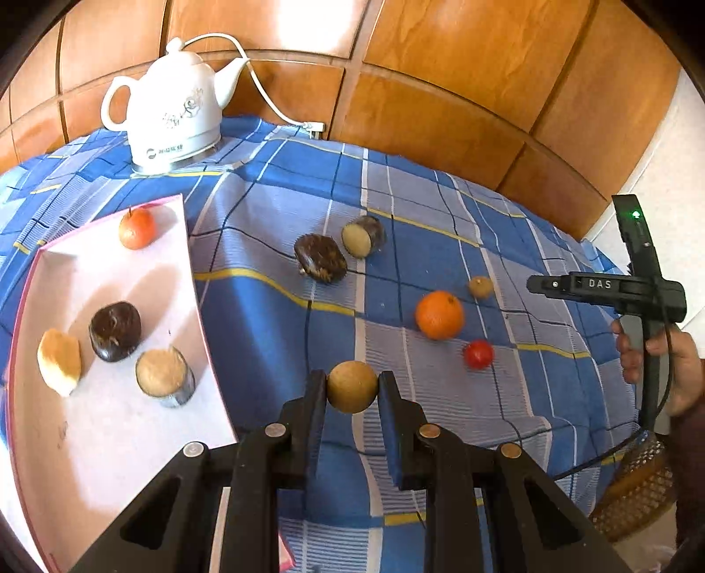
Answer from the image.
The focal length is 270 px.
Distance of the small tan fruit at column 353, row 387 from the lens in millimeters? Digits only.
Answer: 112
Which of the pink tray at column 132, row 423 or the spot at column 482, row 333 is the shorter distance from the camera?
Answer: pink tray at column 132, row 423
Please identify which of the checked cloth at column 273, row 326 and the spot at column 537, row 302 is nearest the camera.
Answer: checked cloth at column 273, row 326
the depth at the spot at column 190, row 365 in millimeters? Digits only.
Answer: 156
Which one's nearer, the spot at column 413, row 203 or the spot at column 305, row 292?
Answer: spot at column 305, row 292
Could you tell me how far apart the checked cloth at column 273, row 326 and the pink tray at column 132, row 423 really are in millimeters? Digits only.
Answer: 122
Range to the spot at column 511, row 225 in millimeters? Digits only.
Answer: 433
